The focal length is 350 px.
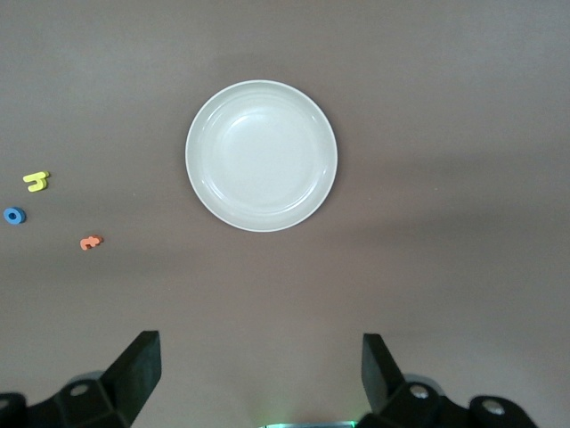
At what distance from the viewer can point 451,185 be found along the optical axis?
1.560 ft

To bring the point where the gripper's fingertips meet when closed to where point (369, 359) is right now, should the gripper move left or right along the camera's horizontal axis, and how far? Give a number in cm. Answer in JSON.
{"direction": "right", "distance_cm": 4.3}

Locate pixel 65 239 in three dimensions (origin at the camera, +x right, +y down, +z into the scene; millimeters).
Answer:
(-337, 36, 519)

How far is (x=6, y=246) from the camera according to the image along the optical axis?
52.4cm

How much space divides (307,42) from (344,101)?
8.5 cm

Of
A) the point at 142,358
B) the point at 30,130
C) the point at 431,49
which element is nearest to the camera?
the point at 142,358

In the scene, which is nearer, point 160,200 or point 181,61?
point 181,61

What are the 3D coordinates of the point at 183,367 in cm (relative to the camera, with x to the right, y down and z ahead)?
(-17.8, 26.2, 58.9)

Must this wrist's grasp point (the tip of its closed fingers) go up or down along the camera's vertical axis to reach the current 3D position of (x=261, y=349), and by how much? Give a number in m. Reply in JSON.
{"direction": "down", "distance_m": 0.164}

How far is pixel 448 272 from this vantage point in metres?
0.516

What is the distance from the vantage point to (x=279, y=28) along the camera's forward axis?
422 mm

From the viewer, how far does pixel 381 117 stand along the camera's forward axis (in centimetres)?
45.1

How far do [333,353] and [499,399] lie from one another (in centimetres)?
50.1

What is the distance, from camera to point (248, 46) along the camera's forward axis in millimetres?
429

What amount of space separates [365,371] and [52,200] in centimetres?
52.6

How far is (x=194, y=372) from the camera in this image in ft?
1.938

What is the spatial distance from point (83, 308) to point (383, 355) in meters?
0.574

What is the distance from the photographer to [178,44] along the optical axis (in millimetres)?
430

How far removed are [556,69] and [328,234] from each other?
0.356 meters

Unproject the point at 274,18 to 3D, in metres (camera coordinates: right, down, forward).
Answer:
(-0.015, -0.241, 0.418)

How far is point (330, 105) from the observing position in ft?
1.471

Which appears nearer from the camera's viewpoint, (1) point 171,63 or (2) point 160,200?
(1) point 171,63

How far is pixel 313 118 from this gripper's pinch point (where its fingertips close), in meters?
0.334

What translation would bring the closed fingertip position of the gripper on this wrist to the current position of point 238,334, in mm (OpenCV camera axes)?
(-69, 135, 399)

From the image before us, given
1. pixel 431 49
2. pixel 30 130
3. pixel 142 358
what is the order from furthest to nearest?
pixel 30 130 → pixel 431 49 → pixel 142 358

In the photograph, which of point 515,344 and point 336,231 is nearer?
point 336,231

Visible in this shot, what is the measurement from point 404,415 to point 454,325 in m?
0.520
